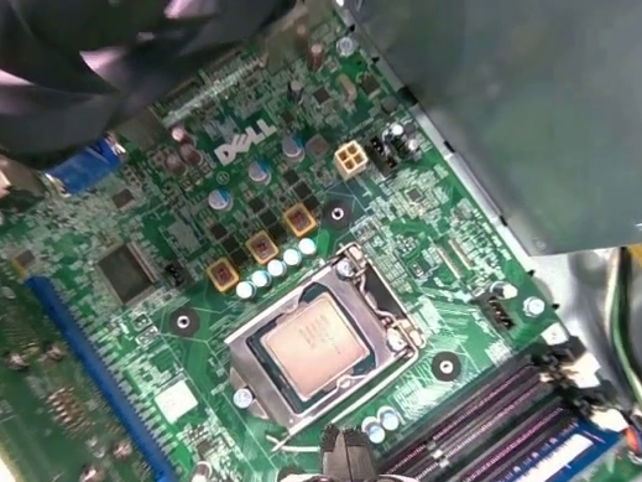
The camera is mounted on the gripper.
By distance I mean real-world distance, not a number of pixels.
**Judging from the image, how far is the point at [470, 433] from the point at [218, 229]? A rough figure will do.**
Just about 128 mm.

**Which is at less depth: the point at [272, 210] or the point at [69, 39]?**
The point at [69, 39] is the nearer one.

**Tell me the distance from the viewpoint to the point at [470, 433]. A rough figure will do.**
Depth: 190 mm.

**For the log: distance between the point at [440, 66] and the point at [551, 205]? A rough figure will do.**
Around 64 mm, point to point.

**Can you tell how far the point at [218, 229] is from the camera? A rough figure will do.**
About 197 mm.

**How far does the point at [272, 210] sit from the point at [69, 39]? A rough figure will do.**
Estimated: 103 mm.

**I want to know how far the point at [551, 205] is from the camera. A rough figure will do.**
Close to 172 mm.

